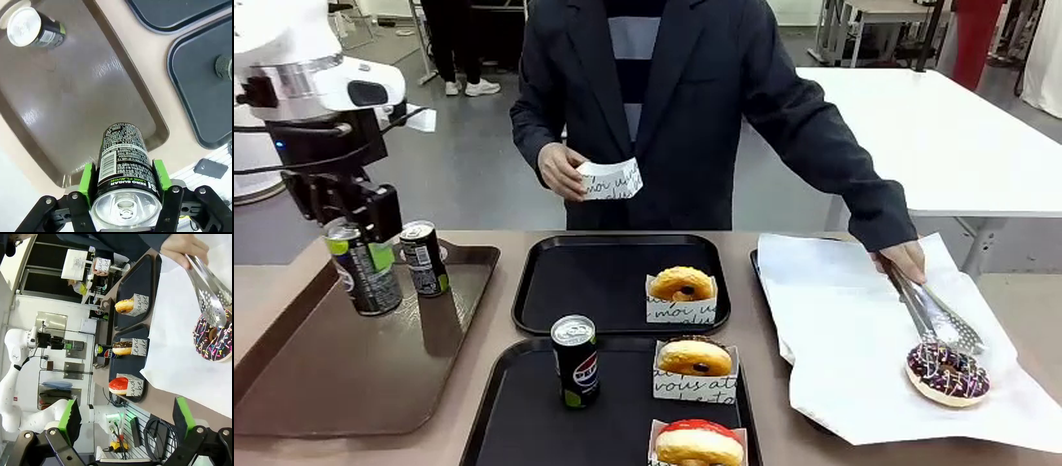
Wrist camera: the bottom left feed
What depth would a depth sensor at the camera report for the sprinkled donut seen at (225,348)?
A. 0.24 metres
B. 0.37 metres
A. 0.24 metres
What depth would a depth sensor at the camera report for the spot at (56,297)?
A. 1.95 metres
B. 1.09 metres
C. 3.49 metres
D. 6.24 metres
C. 3.49 metres
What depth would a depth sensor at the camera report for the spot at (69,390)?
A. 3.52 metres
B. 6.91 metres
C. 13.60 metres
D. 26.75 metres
A. 3.52 metres
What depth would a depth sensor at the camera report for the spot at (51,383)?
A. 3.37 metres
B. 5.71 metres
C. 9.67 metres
A. 3.37 metres
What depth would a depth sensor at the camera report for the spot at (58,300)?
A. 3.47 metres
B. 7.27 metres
A. 3.47 metres
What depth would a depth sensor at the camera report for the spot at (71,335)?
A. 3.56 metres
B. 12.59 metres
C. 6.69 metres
A. 3.56 metres
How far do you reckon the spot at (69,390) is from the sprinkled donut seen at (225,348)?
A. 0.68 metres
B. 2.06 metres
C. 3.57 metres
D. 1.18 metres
C. 3.57 metres
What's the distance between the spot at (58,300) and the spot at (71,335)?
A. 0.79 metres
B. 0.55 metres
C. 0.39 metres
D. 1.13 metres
A. 0.79 metres
